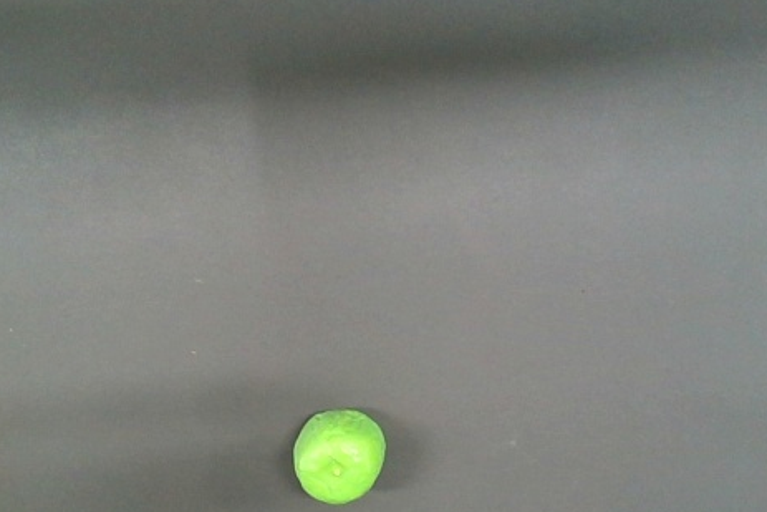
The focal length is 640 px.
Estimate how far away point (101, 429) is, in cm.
57.9
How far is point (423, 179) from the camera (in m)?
0.533
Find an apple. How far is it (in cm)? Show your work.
Pixel: (340, 458)
Edges: (338, 410), (338, 504)
Apparent size = 504 - 410 = 94 px
Physical size ≈ 7.6 cm
Depth = focal length · physical size / apparent size = 640 · 7.6 / 94 = 51.7 cm
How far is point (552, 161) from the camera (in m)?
0.527
